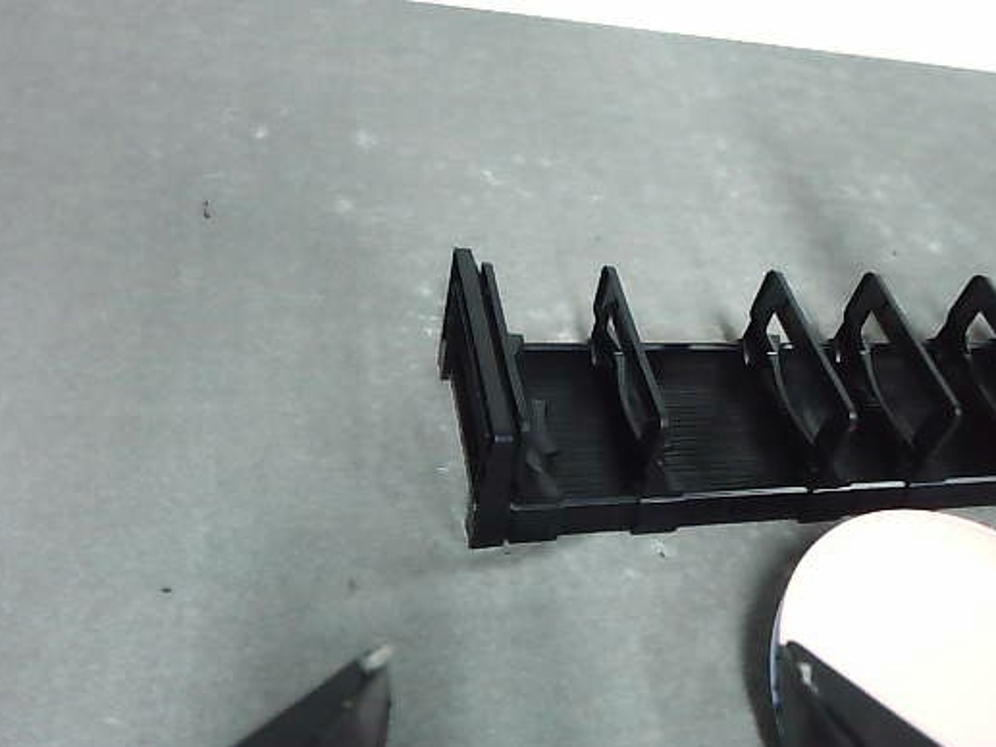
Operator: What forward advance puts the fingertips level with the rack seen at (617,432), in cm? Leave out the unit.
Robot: 32.7
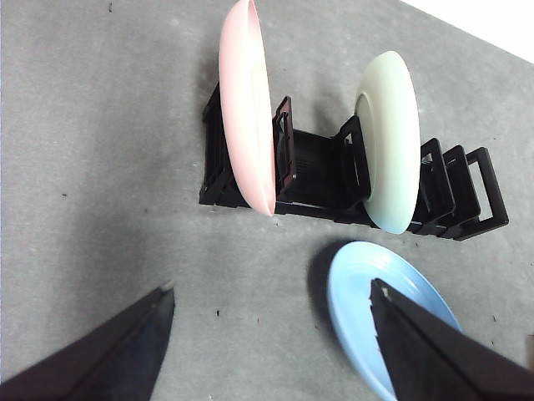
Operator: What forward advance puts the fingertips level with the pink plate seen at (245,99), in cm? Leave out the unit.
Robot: 18.4
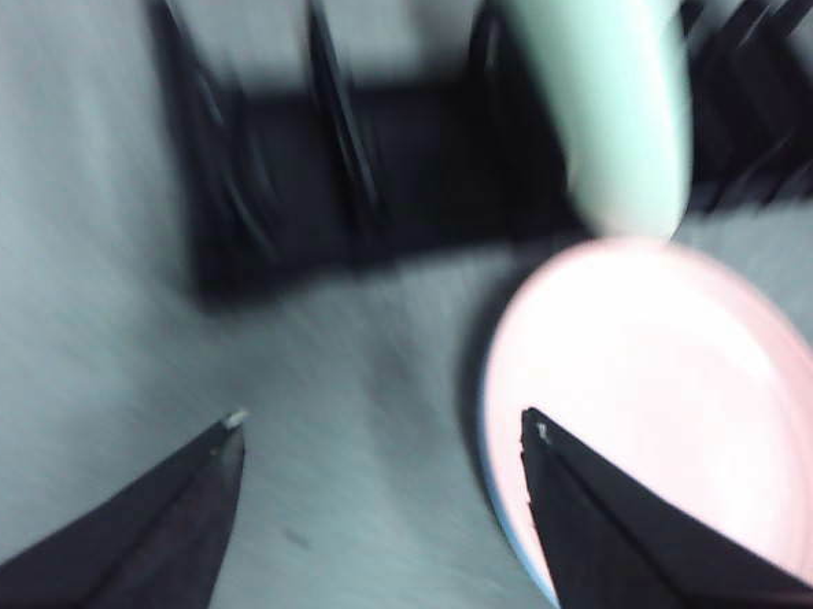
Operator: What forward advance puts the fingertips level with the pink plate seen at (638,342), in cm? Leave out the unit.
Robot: 20.0
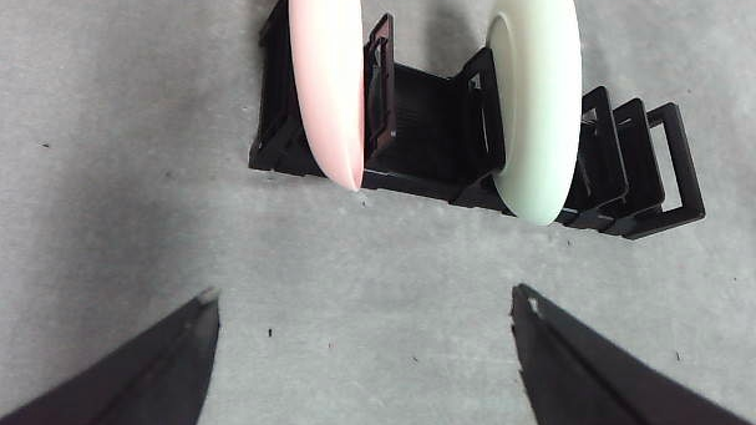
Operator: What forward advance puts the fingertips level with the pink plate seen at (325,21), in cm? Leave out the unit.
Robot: 18.3
